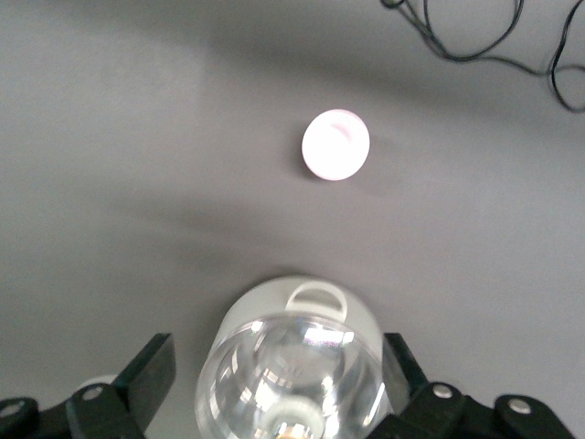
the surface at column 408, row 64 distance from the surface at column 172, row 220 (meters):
0.39
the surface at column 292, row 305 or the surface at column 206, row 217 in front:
surface at column 292, row 305
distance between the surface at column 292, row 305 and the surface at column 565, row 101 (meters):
0.45
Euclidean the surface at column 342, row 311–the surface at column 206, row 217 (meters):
0.24
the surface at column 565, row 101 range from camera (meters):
0.47
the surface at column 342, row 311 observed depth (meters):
0.42
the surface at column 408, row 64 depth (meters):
0.47
